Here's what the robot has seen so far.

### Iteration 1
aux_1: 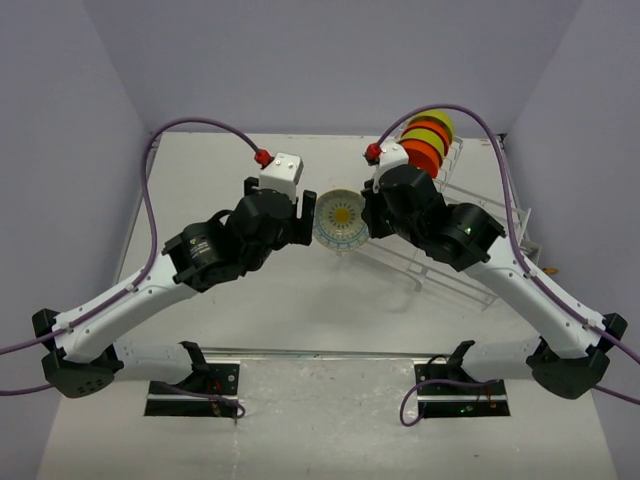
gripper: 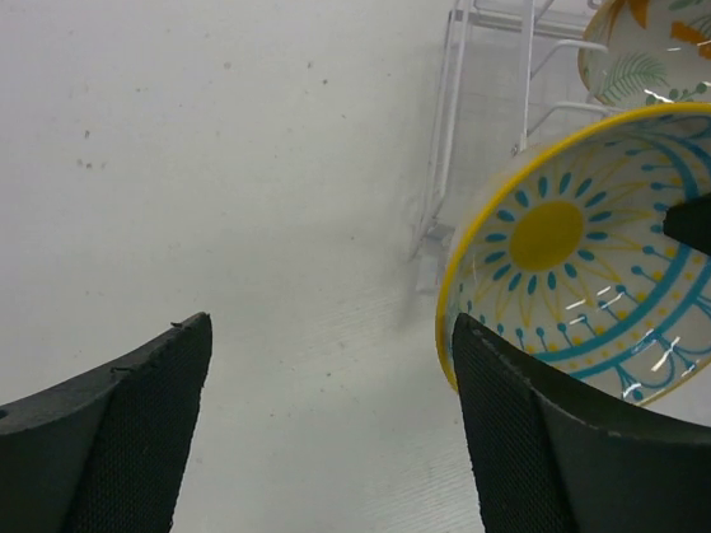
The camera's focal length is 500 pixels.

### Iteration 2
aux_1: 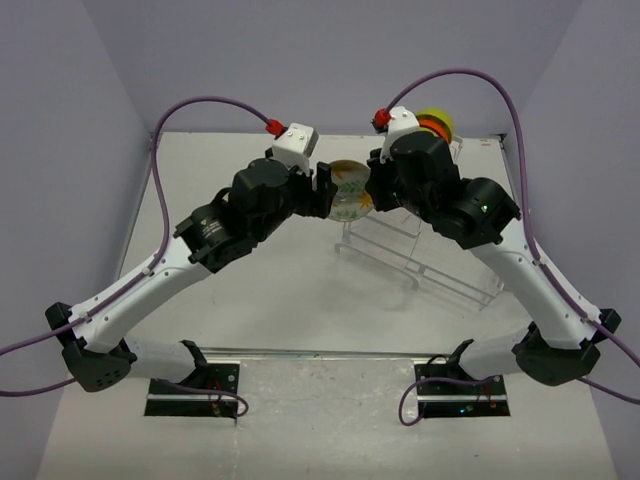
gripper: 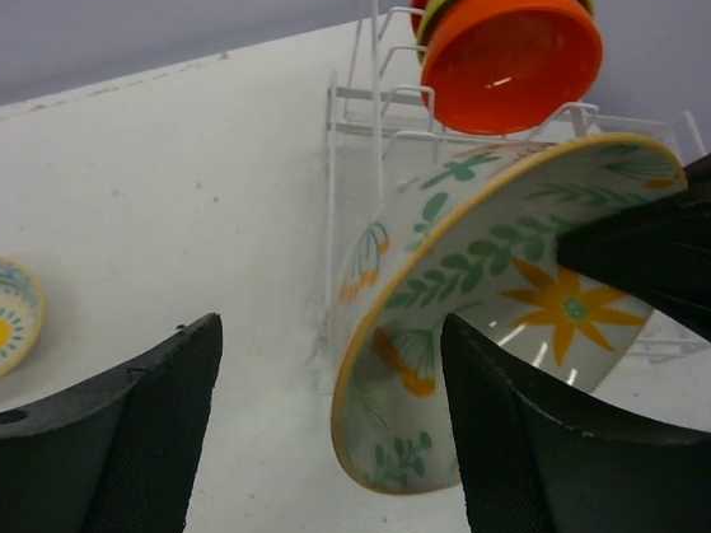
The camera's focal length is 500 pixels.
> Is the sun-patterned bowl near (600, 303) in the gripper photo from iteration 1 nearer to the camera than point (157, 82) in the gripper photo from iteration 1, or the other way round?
the sun-patterned bowl near (600, 303) in the gripper photo from iteration 1
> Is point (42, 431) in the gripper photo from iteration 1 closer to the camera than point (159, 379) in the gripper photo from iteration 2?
yes
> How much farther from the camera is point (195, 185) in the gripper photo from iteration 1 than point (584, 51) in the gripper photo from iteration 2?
0.200 m
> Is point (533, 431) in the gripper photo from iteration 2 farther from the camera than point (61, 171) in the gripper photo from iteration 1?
no
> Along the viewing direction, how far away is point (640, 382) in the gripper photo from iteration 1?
about 0.193 m
